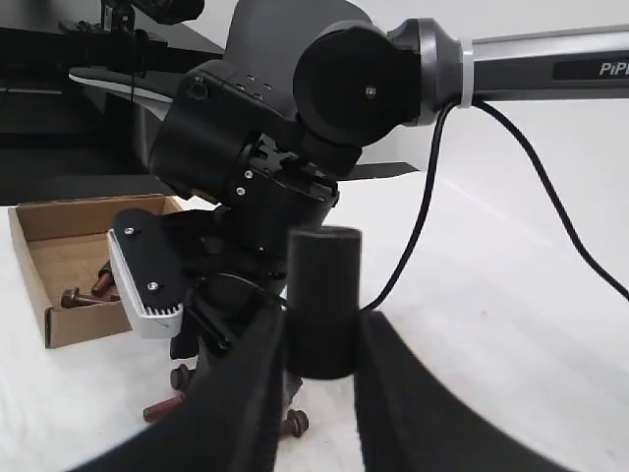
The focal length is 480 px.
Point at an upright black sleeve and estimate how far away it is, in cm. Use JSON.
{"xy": [324, 285], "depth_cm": 11.2}
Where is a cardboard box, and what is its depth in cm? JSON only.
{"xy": [39, 221], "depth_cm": 47.1}
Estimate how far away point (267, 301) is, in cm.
30.0
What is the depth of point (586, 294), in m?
0.703
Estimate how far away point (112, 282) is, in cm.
44.5
